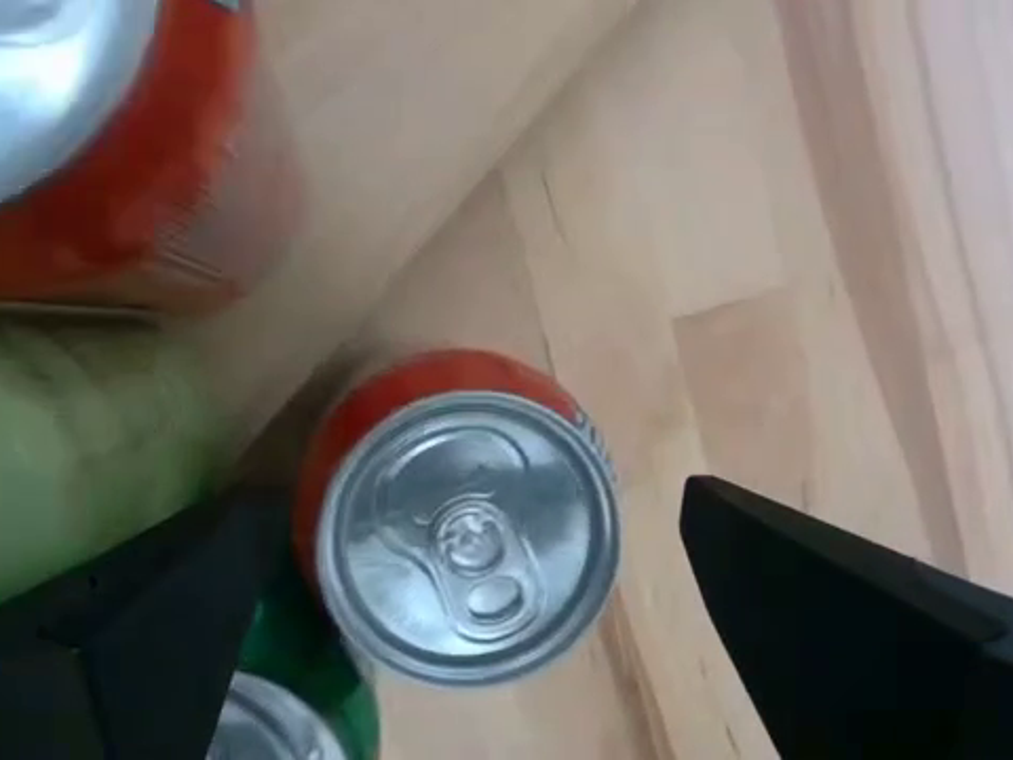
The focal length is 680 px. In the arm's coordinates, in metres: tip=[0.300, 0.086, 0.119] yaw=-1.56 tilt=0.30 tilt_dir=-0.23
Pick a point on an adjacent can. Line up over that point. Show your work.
Adjacent can: pixel (459, 535)
Spot straight below the gripper: (480, 490)
Error right in the picture: about -0.004 m
Error up in the picture: about -0.008 m
Picture right, in the arm's axes = (cos(yaw), sin(yaw)) = (cos(-1.56), sin(-1.56)) = (0.011, -1.000)
Picture up, in the arm's axes = (-sin(yaw), cos(yaw)) = (1.000, 0.011)
Move = error right * picture right + error up * picture up = -0.004 * (0.011, -1.000) + (-0.008) * (1.000, 0.011) = (-0.008, 0.004) m
Goal = tip + move = (0.300, 0.086) + (-0.008, 0.004) = (0.292, 0.090) m
Length of the move = sqrt((-0.008)^2 + 0.004^2) = 0.009 m
Lined up to begin with (within 0.02 m)? 0.009 < 0.02, so yes
